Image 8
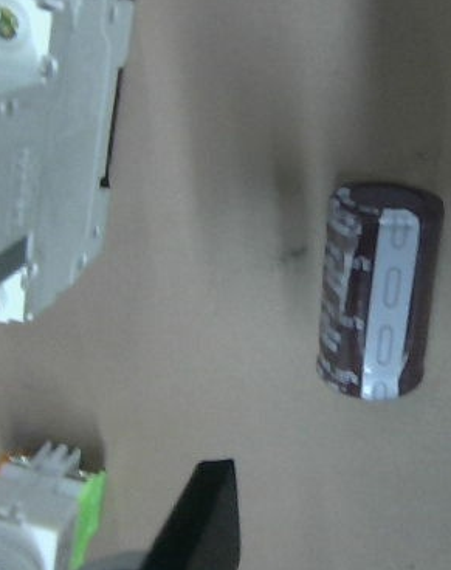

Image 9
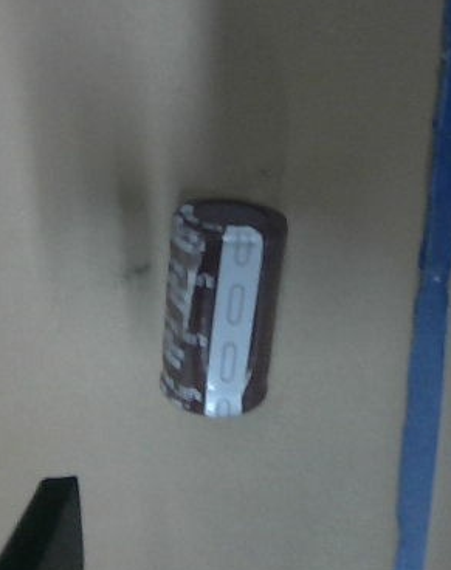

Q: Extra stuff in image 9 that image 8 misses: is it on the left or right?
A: Right
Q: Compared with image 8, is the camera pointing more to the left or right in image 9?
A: Right
